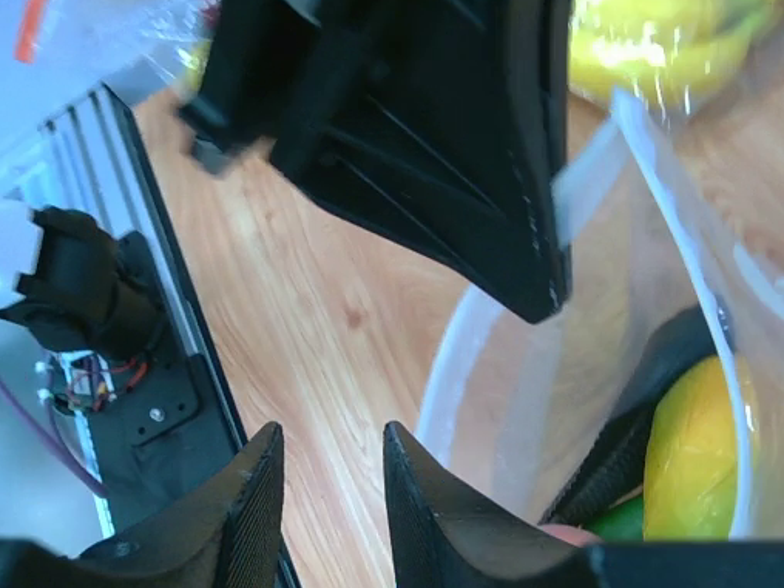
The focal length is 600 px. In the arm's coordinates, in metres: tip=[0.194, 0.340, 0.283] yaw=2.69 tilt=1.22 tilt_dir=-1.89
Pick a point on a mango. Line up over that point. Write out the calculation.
Mango: pixel (702, 449)
Spot straight below the gripper: (476, 513)
Error right in the image ~ 0.106 m
Error up in the image ~ 0.010 m
Image right, in the arm's axes = (cos(yaw), sin(yaw)) = (cos(2.69), sin(2.69)) = (-0.900, 0.436)
Image up, in the arm's axes = (-sin(yaw), cos(yaw)) = (-0.436, -0.900)
Move = error right * image right + error up * image up = 0.106 * (-0.900, 0.436) + 0.010 * (-0.436, -0.900) = (-0.100, 0.037) m
Goal = tip + move = (0.194, 0.340) + (-0.100, 0.037) = (0.094, 0.377) m
Length of the move = sqrt((-0.100)**2 + 0.037**2) = 0.107 m
Lined up before moving (within 0.02 m)? 0.107 >= 0.02, so no
